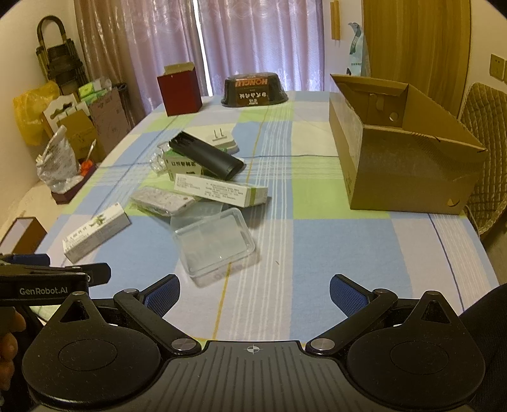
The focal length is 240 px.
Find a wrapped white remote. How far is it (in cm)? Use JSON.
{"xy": [163, 200], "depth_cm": 32.3}
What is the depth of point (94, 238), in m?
0.311
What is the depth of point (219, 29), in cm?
119.5
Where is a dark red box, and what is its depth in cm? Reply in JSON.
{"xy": [179, 90], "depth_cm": 61.8}
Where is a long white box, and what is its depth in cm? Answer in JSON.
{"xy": [220, 190], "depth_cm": 30.2}
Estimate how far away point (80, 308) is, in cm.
6.7
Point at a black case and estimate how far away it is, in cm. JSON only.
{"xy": [206, 155], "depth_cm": 34.9}
